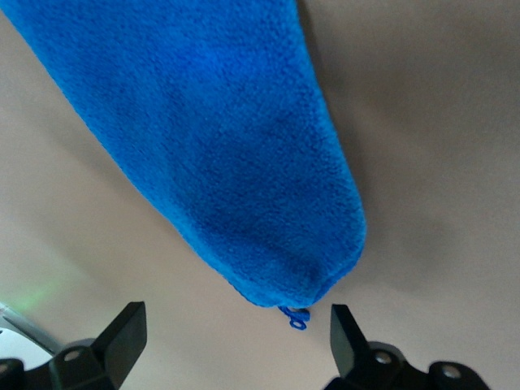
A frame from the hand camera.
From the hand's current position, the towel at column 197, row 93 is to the left.
